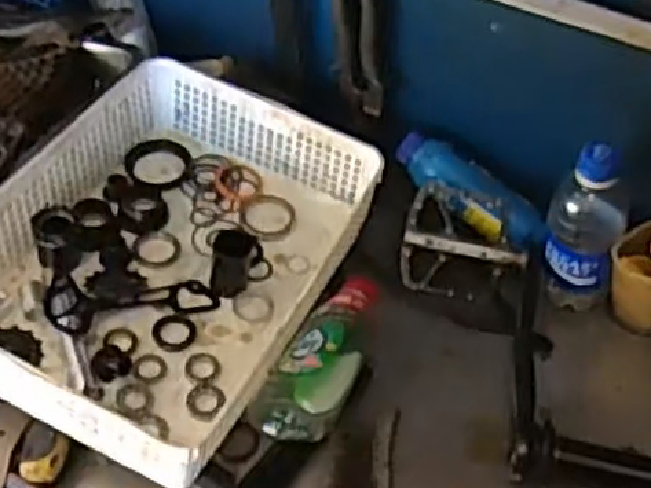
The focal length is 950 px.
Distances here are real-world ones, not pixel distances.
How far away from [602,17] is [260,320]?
0.358m

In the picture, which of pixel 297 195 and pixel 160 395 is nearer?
pixel 160 395

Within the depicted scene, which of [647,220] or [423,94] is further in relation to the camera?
[423,94]

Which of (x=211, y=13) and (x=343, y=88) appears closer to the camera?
(x=343, y=88)

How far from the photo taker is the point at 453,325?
80.4 centimetres

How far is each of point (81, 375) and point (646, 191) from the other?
454mm

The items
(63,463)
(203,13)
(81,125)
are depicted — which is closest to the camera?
(63,463)

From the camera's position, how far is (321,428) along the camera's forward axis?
2.294 ft

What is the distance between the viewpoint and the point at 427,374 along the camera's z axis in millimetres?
776

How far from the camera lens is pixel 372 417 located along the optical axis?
0.741 m

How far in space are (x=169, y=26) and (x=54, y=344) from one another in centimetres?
49.8

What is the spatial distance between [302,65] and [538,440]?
397 mm

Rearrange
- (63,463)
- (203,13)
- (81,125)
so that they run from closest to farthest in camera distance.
1. (63,463)
2. (81,125)
3. (203,13)

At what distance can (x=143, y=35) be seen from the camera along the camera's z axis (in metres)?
0.937

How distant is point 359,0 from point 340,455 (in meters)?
0.362

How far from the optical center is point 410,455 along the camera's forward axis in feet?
2.390

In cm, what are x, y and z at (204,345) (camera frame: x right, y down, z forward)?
(-9.6, 8.1, 76.5)

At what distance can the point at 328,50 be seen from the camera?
84.6cm

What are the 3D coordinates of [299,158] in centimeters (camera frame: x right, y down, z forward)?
(-2.4, -7.8, 86.9)

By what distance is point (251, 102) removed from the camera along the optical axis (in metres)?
0.852

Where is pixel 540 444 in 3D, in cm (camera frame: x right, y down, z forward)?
(15.5, 14.6, 68.0)

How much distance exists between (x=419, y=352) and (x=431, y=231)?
0.337ft

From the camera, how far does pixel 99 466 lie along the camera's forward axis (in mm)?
723
